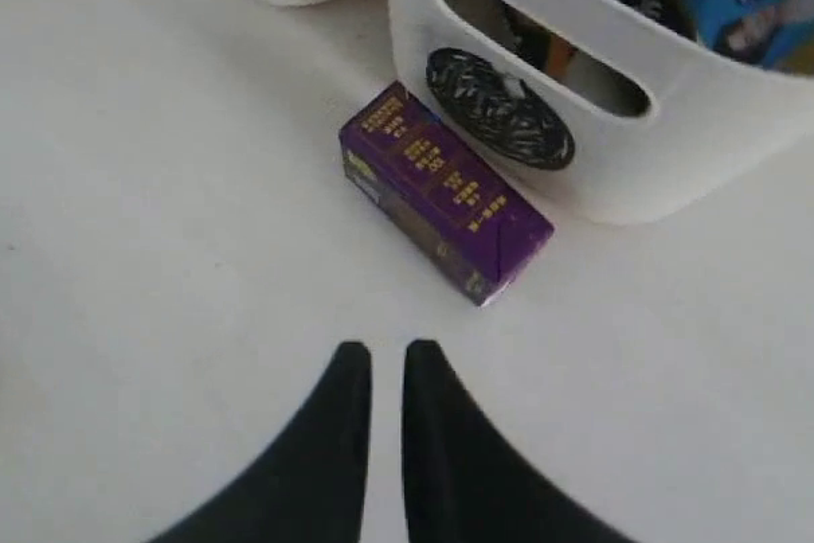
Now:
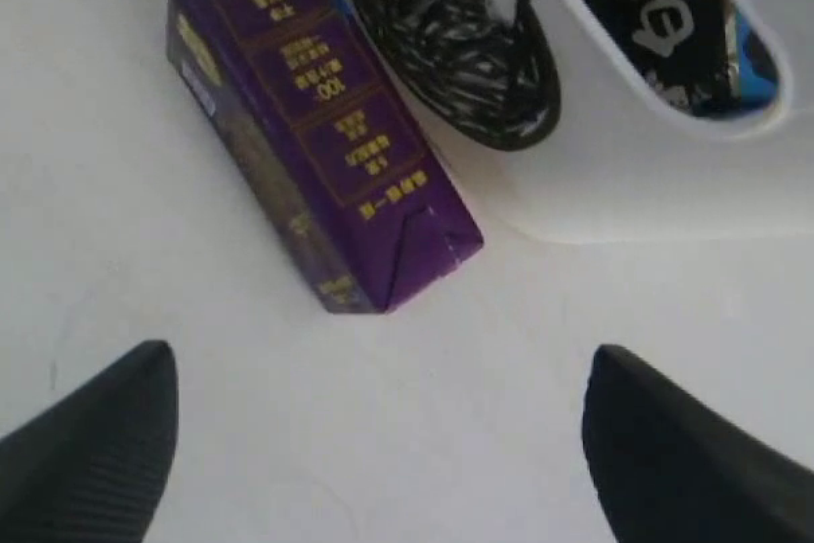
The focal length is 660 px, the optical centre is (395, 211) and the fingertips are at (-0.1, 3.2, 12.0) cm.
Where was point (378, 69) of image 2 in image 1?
[463, 144]
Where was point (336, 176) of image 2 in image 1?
[451, 212]
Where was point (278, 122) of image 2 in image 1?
[412, 191]
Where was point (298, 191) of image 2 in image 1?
[432, 227]
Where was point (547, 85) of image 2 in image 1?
[558, 123]
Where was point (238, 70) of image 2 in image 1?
[383, 169]
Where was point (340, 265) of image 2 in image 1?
[466, 263]
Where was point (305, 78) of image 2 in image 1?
[421, 163]
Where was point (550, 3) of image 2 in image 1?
[535, 82]
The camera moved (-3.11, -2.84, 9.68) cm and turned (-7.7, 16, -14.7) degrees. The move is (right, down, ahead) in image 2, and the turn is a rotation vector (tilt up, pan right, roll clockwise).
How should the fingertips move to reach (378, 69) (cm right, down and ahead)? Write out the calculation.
In image 1: (463, 144)
Lens distortion: small
Corrected for the turn = (463, 144) rotated by (7.7, -16, 14.7) degrees = (306, 48)
Disparity in x = 306 − 378 = -72 px
Pixels from centre = 306 − 395 = -89 px
Depth = (focal length × move right − pixels from centre × move ahead) / disparity = (660 × (-3.11) − (-89) × 9.68) / (-72) = (-2052.6 − (-861.52)) / (-72) = -1191.08 / (-72) = 16.5 cm
Right of the camera = (x − centre x) × depth / focal length = (378 − 395) × 16.5 / 660 = -0.4 cm
Down from the camera = (y − centre y) × depth / focal length = (69 − 211) × 16.5 / 660 = -3.5 cm
From the fingertips = (right, down, depth) − fingertips = (-0.4, -3.5, 16.5) − (-0.1, 3.2, 12.0) = (-0.3, -6.7, 4.5) cm
Between the fingers? no
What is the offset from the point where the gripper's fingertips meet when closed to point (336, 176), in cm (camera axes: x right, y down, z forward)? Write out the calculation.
In image 1: (451, 212)
Lens distortion: small
Corrected for the turn = (451, 212) rotated by (7.7, -16, 14.7) degrees = (276, 113)
Disparity in y = 113 − 176 = -63 px
Pixels from centre = 113 − 211 = -98 px
Depth = (focal length × move down − pixels from centre × move ahead) / disparity = (660 × (-2.84) − (-98) × 9.68) / (-63) = (-1874.4 − (-948.64)) / (-63) = -925.76 / (-63) = 14.7 cm
Right of the camera = (x − centre x) × depth / focal length = (336 − 395) × 14.7 / 660 = -1.3 cm
Down from the camera = (y − centre y) × depth / focal length = (176 − 211) × 14.7 / 660 = -0.8 cm
From the fingertips = (right, down, depth) − fingertips = (-1.3, -0.8, 14.7) − (-0.1, 3.2, 12.0) = (-1.2, -4.0, 2.7) cm
Between the fingers? no
